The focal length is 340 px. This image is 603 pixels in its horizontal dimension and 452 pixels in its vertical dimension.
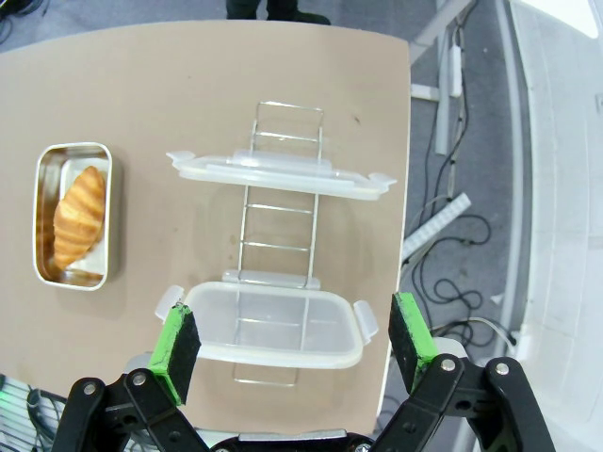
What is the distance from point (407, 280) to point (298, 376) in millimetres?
1155

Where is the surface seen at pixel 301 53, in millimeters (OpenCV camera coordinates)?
(-5, -256, 443)

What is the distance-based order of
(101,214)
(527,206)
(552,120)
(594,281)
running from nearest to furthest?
(101,214), (594,281), (552,120), (527,206)

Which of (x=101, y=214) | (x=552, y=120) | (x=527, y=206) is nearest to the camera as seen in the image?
(x=101, y=214)

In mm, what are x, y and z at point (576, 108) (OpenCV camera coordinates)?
(1231, -562, 1131)

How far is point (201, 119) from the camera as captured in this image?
434mm

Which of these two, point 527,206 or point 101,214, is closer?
point 101,214

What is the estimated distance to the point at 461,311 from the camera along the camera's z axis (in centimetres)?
150.8

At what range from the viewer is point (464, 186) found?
59.32 inches

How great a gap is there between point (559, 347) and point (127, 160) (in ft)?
5.841

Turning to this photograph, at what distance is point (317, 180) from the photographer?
31.1 cm

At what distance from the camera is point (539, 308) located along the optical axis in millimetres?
1439

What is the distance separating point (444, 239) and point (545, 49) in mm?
1154

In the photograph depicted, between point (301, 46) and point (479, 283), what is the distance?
1.459 metres

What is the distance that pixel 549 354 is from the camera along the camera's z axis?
1299 millimetres

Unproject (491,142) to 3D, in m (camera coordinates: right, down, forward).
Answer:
(0.940, -0.453, 1.516)

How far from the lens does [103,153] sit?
0.416 metres

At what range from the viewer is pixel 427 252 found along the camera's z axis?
149.8 centimetres

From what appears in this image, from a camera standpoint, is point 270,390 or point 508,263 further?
point 508,263

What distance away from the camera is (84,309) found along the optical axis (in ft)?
1.383

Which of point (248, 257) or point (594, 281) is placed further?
point (594, 281)

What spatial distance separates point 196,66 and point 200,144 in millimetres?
122

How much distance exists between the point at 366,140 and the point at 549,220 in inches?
57.92
